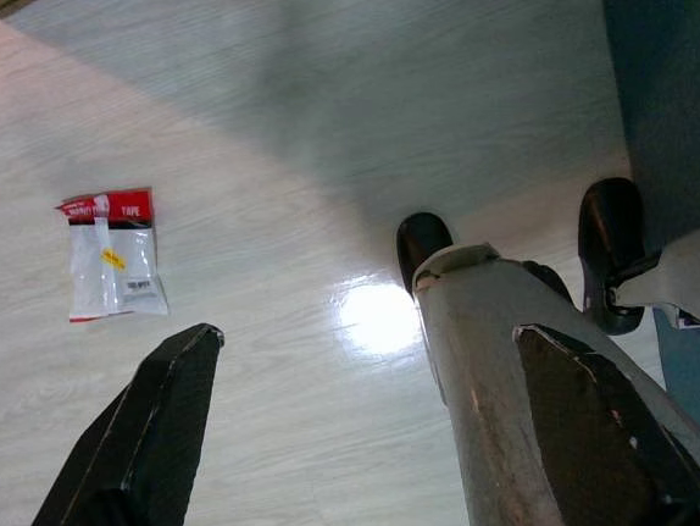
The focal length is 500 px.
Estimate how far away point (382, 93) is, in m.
0.569
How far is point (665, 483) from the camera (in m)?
0.065
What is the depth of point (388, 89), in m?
0.567
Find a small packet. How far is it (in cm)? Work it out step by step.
Position in the image: (111, 222)
Edge pixels: (105, 193), (118, 313)
Size in the image = √((118 - 105)² + (313 - 193)²) = 121 px
Physical size ≈ 15.5 cm
Depth = focal length · physical size / size in the image = 500 · 15.5 / 121 = 64.0 cm
